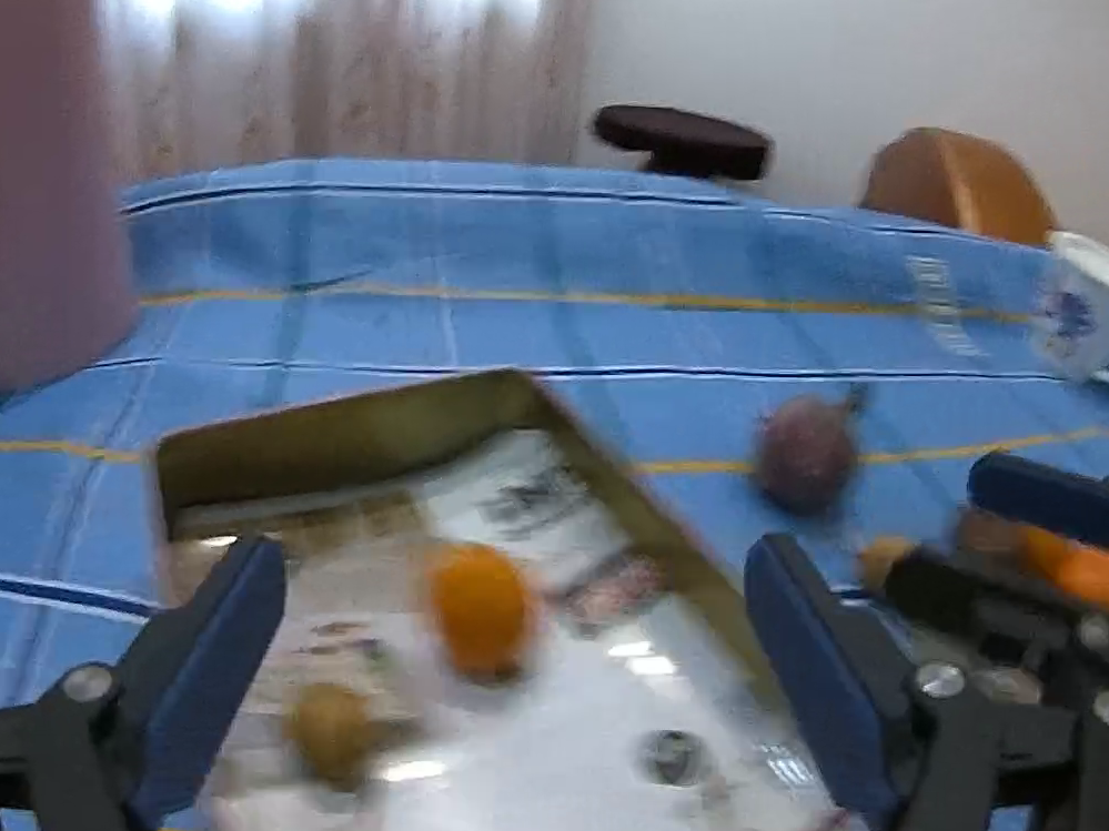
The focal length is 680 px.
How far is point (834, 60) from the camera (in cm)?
213.2
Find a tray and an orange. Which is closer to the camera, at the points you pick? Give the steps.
Tray: pixel (354, 431), depth ≈ 24.3 cm
Orange: pixel (482, 608), depth ≈ 17.8 cm
Depths: 17.8 < 24.3
Closer: orange
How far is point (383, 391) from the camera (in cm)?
24.1
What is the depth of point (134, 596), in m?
0.194
